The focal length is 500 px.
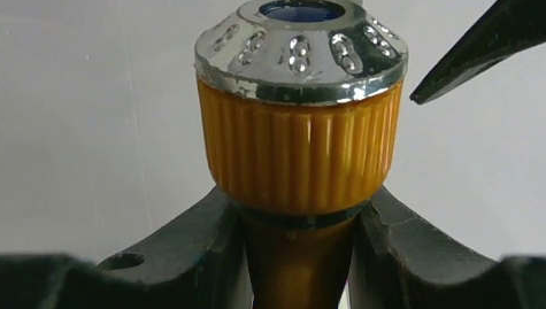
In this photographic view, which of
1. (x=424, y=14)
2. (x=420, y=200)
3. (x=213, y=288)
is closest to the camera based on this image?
(x=213, y=288)

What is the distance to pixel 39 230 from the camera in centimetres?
55.6

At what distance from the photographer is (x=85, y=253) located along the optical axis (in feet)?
1.87

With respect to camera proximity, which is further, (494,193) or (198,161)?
(494,193)

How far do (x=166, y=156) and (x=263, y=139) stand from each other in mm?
474

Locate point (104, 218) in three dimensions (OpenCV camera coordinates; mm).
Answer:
(-182, 69, 560)

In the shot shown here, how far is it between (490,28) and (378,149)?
3.09 inches

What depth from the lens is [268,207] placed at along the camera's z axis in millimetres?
94

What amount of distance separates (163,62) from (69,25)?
0.321 ft

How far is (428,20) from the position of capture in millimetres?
530

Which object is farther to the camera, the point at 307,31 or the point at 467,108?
the point at 467,108

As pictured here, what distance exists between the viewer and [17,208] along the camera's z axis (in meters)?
0.55

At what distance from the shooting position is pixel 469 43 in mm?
151

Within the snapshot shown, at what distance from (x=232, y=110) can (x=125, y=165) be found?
48.5 cm

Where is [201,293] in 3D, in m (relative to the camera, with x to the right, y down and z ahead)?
(-0.009, 0.017, 0.063)

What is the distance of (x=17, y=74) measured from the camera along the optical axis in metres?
0.51

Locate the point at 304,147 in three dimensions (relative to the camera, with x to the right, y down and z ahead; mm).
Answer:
(5, -1, 85)

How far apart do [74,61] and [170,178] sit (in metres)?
0.16

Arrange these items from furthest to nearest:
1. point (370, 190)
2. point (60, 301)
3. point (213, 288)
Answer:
1. point (370, 190)
2. point (213, 288)
3. point (60, 301)

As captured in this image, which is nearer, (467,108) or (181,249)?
(181,249)

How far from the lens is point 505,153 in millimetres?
586

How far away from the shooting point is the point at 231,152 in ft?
0.30
